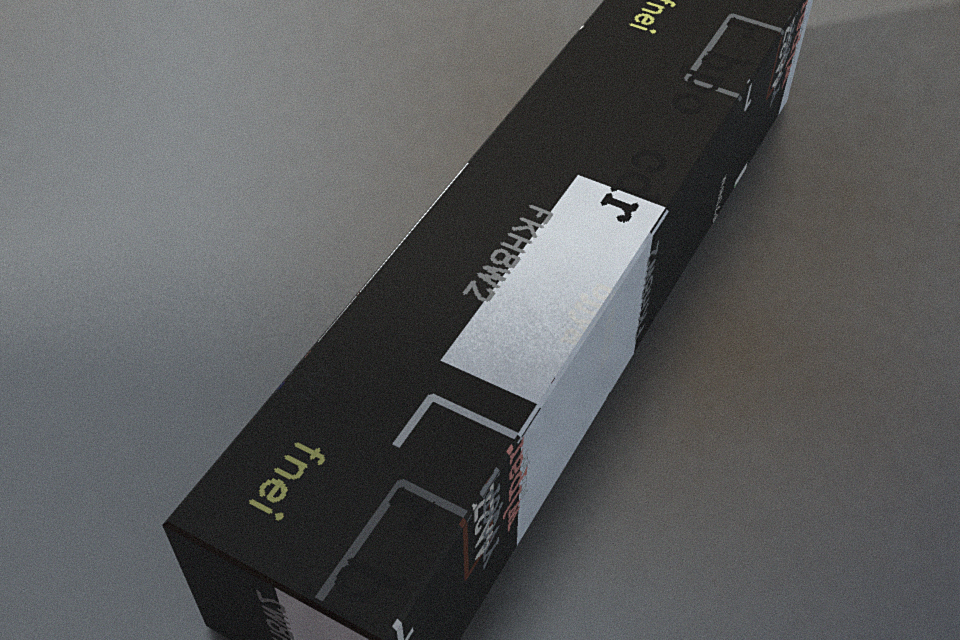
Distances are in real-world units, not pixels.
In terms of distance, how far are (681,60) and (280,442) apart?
0.137 meters

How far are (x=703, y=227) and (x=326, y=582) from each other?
0.143 meters

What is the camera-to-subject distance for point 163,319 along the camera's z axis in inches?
10.76

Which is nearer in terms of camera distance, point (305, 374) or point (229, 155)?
point (305, 374)

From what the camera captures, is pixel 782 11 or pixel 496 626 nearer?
pixel 496 626

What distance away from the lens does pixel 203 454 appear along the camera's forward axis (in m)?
0.248

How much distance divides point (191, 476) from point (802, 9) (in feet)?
0.619

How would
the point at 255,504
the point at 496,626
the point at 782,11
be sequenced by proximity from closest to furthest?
the point at 255,504 < the point at 496,626 < the point at 782,11

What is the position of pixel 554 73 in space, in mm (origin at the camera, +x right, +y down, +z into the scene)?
(18, -58, 268)

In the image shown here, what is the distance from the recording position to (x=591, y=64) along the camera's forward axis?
270 millimetres

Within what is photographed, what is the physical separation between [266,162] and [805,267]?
14.5cm

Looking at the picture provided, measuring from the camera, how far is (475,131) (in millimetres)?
317

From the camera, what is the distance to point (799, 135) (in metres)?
0.315

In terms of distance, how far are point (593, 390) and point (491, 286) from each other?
35 mm

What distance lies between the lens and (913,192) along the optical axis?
30.0 cm

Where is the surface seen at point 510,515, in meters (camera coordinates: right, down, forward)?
(0.006, 0.038, 0.218)

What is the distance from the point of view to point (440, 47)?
13.44 inches

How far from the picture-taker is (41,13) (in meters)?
0.353

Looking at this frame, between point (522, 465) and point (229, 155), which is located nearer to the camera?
point (522, 465)

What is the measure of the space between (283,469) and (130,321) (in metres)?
0.094

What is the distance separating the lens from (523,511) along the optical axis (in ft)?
0.742

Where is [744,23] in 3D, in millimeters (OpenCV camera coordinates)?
(65, -73, 280)

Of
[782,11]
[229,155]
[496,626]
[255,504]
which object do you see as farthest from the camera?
[229,155]
